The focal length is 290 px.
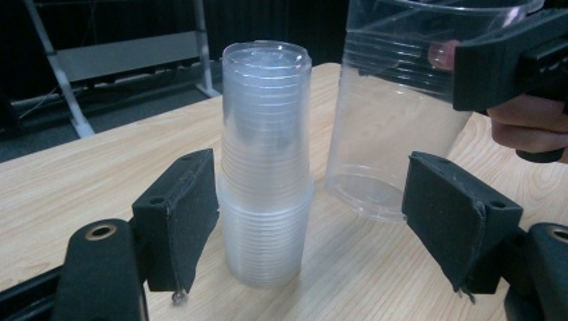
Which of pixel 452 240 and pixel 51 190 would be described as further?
pixel 51 190

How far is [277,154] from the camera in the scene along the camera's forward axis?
171mm

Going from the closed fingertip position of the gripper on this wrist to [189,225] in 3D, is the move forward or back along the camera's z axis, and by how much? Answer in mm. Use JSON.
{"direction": "back", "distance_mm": 33}

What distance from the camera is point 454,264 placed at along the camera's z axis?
0.254 ft

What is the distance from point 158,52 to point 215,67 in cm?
71.9

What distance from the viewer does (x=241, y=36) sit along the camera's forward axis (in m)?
2.394

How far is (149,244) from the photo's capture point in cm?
6.9

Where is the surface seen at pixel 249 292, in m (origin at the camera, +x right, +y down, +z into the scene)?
(-0.027, 0.109, 0.238)

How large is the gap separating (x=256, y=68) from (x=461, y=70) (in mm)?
91

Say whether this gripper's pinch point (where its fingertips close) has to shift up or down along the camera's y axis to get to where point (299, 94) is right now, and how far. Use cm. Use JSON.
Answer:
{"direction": "up", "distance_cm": 4.3}

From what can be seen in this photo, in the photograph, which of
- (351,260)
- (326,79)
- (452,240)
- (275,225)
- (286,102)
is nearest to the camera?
(452,240)

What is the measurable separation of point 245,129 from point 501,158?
42.1cm

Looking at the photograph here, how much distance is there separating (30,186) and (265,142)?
0.317 m

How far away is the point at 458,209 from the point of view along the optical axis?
7.6cm

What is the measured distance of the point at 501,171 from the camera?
15.31 inches

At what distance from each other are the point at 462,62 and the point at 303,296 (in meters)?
0.209

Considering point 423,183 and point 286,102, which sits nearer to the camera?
point 423,183

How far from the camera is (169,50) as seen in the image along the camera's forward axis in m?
1.620

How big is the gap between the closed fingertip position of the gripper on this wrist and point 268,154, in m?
0.062

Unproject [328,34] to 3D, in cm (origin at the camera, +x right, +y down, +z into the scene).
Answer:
(23.0, -62.7, 143.5)

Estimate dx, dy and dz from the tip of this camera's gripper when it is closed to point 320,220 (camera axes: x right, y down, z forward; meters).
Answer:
(0.030, 0.056, 0.193)

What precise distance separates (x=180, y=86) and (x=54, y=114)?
722 millimetres

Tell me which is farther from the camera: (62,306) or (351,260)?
(351,260)

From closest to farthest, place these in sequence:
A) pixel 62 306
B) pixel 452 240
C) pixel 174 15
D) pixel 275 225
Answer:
pixel 62 306 < pixel 452 240 < pixel 275 225 < pixel 174 15

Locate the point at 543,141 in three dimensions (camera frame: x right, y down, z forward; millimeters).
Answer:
(150, -11, 165)

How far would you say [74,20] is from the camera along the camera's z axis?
146.3cm

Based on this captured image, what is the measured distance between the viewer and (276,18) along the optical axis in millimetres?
2520
